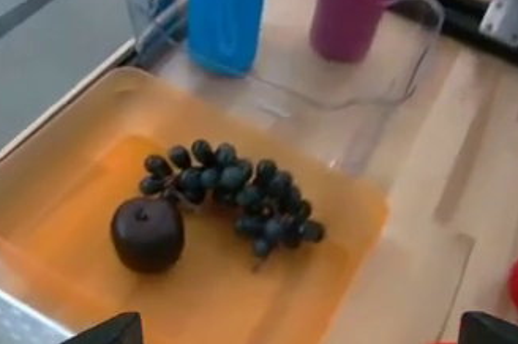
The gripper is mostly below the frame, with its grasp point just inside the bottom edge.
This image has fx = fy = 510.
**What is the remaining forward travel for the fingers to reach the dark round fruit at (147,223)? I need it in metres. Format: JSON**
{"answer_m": 0.251}

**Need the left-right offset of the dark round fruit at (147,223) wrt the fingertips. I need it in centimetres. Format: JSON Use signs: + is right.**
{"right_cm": -9.0}

